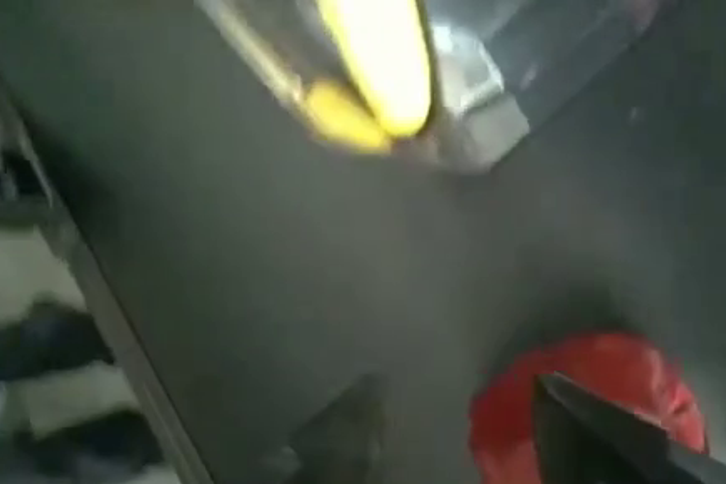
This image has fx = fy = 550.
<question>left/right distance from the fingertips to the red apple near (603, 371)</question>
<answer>5.3 centimeters right.</answer>
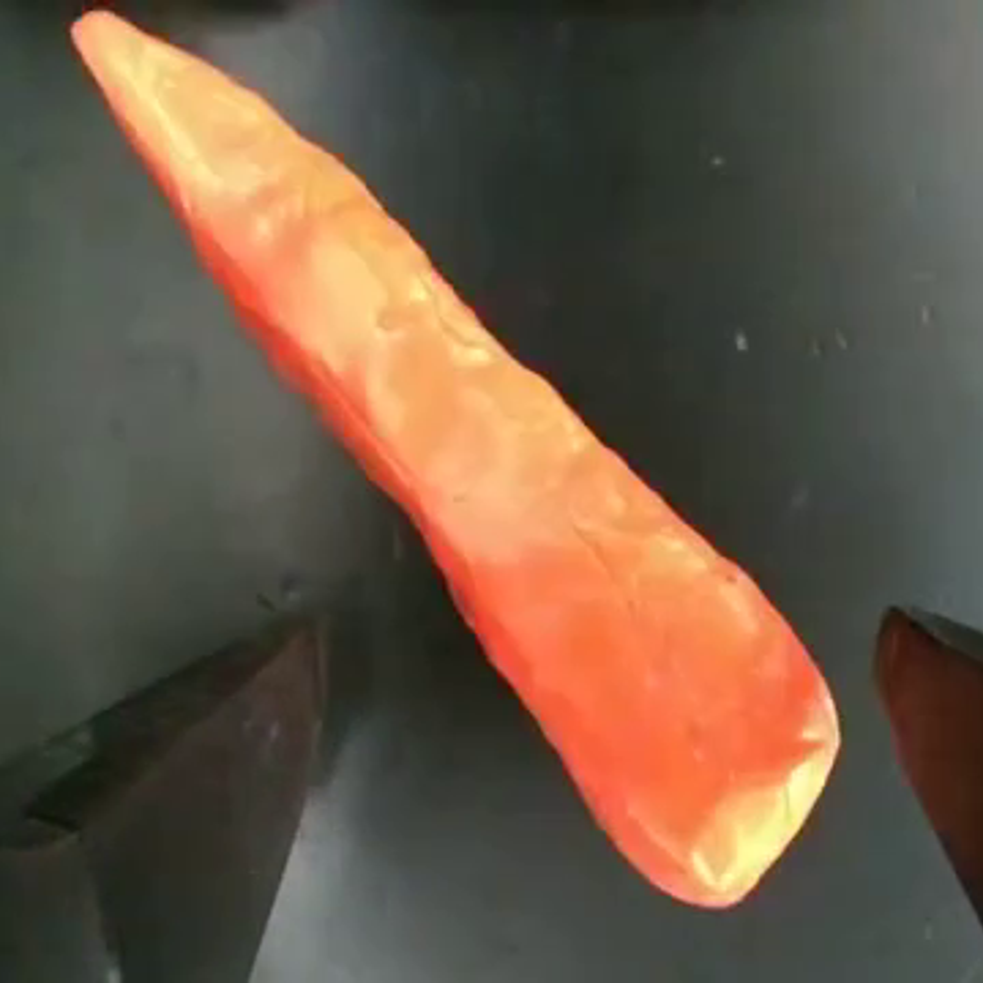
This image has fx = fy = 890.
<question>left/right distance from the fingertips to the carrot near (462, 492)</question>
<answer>2.0 centimeters left.</answer>
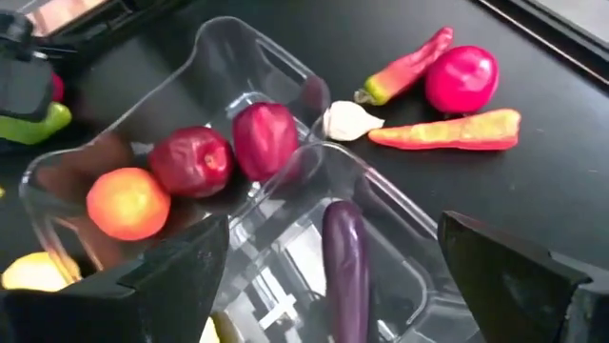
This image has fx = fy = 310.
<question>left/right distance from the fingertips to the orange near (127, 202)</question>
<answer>18.9 centimeters left.</answer>
